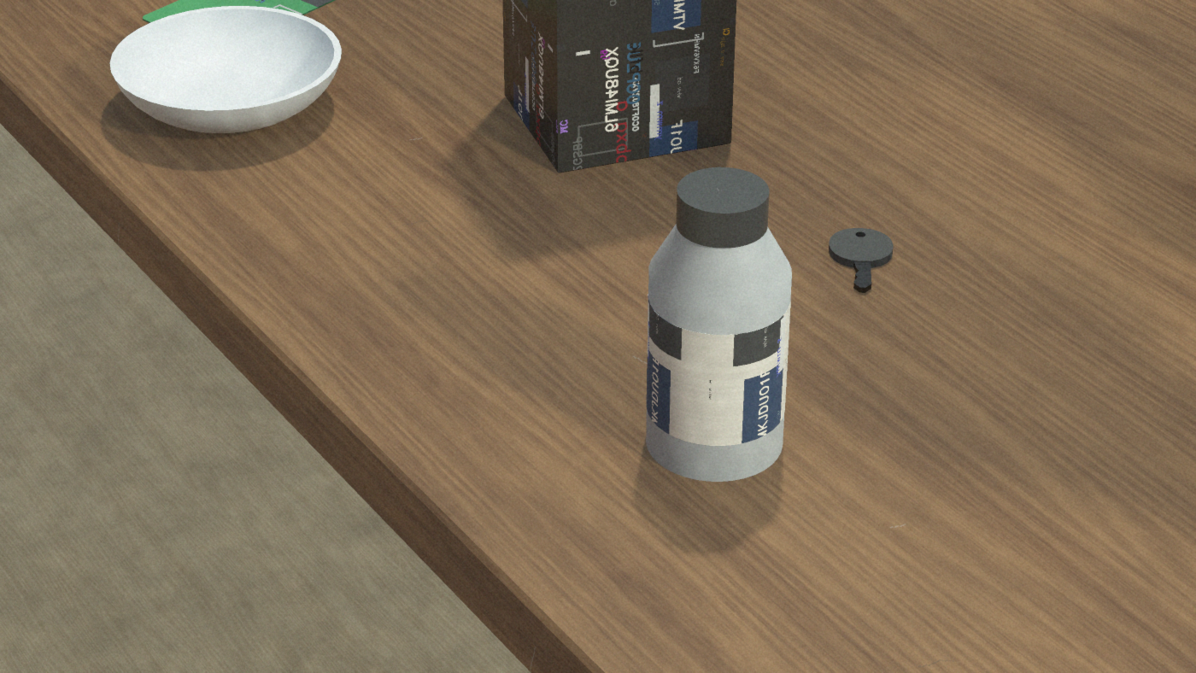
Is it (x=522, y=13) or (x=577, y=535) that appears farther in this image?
(x=522, y=13)

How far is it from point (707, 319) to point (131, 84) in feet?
1.16

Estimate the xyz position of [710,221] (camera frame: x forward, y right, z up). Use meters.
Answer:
(0.790, 0.036, 0.037)

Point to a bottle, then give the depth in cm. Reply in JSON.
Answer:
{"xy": [718, 331], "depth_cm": 80.2}

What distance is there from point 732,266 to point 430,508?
0.429 ft

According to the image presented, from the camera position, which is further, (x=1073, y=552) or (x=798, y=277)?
(x=798, y=277)

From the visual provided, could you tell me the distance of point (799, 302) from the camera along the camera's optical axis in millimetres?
929

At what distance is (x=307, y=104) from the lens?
1030 mm

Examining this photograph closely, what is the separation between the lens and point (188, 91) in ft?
3.48

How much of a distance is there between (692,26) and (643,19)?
2.2 centimetres

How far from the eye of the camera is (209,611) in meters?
1.83

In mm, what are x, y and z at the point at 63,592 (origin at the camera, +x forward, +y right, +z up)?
(1848, -400, -192)

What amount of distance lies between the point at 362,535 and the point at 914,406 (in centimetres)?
108.2

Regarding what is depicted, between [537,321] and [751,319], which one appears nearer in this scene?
[751,319]

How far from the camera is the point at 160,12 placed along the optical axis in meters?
1.13

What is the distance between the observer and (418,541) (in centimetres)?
84.2

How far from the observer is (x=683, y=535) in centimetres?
81.1

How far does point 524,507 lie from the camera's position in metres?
0.82
